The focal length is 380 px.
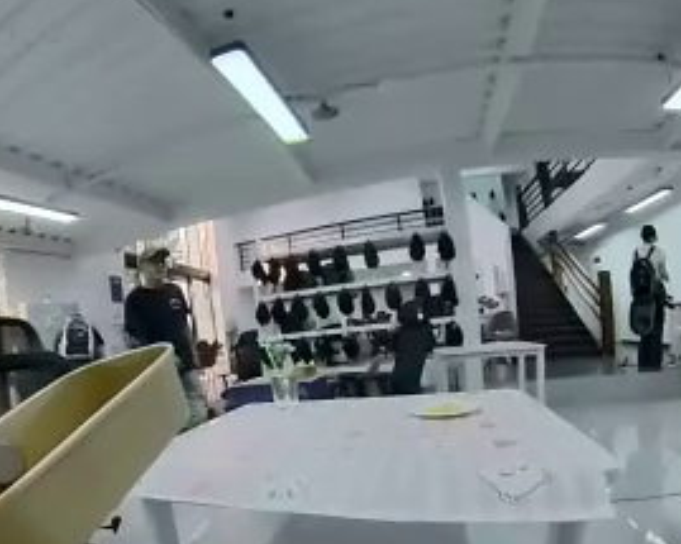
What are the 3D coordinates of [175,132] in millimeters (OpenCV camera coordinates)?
(-1397, -1286, 3224)

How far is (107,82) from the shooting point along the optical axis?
2.360 meters

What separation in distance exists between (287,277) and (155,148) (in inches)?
70.39

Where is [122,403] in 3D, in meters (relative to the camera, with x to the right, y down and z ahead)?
(-0.108, 0.062, 0.162)

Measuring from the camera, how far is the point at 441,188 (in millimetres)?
4239

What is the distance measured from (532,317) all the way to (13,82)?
6487 millimetres

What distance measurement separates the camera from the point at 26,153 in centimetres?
276.6

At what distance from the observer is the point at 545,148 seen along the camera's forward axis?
4.130 meters

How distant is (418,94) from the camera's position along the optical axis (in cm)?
338.0

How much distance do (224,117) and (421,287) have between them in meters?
2.267

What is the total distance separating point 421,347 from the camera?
2303 millimetres

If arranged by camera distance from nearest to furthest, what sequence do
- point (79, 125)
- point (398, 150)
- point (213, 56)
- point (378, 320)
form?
point (213, 56)
point (79, 125)
point (378, 320)
point (398, 150)

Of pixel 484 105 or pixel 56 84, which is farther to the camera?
pixel 484 105

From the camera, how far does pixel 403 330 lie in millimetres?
2521

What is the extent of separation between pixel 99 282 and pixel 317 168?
3.683 m

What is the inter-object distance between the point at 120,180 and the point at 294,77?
87.41 inches

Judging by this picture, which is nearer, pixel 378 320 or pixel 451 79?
pixel 451 79

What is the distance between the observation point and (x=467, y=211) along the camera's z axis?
4.121 m

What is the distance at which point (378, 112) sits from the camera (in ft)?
11.875

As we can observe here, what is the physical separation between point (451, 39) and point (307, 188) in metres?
2.402

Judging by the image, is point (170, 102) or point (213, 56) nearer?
point (213, 56)

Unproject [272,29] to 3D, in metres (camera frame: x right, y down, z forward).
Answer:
(-0.384, -1.572, 2.351)

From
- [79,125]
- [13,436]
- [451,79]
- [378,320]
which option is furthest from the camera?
[378,320]
